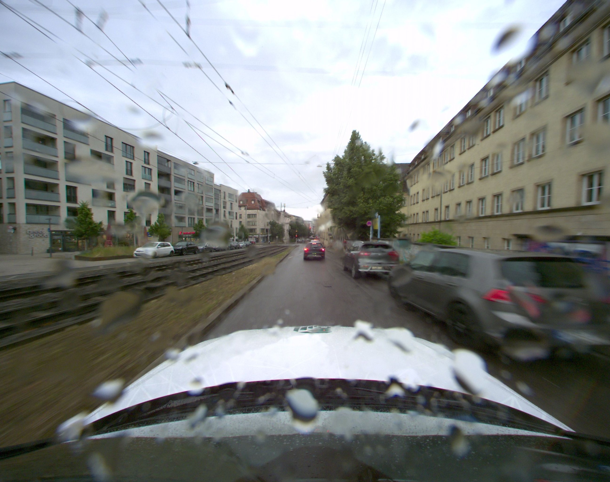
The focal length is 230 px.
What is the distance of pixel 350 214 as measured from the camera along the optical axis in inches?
937

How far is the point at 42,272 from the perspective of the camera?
482 inches

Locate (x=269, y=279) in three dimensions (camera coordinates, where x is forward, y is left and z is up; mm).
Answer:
(9272, 1601, -1575)

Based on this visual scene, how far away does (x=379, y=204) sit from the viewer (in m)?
23.6

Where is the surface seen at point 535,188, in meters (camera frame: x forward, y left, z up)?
(16.49, -16.32, 3.62)

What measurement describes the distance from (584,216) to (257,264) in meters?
18.8

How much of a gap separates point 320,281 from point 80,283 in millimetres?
7982

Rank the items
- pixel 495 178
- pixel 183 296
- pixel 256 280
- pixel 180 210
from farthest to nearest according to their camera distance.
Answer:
pixel 180 210, pixel 495 178, pixel 256 280, pixel 183 296

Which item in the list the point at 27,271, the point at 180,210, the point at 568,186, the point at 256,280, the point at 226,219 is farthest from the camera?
the point at 226,219

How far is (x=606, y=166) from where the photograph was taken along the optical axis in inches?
474

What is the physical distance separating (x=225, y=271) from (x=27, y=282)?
7.17 meters

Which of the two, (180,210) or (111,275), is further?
(180,210)

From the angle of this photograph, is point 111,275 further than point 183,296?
Yes

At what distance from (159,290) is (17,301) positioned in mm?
3116

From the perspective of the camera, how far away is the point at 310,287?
749 centimetres

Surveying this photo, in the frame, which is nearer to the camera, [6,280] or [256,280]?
[256,280]

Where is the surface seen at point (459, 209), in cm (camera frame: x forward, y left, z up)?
(2790, -1843, 361)

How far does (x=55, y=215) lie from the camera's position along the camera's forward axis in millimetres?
30082

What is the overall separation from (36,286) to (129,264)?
9783 mm

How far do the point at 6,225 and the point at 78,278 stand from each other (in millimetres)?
30995

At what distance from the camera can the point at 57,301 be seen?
5272 mm

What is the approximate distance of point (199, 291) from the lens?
19.8 feet

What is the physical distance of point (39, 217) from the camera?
27.7 m
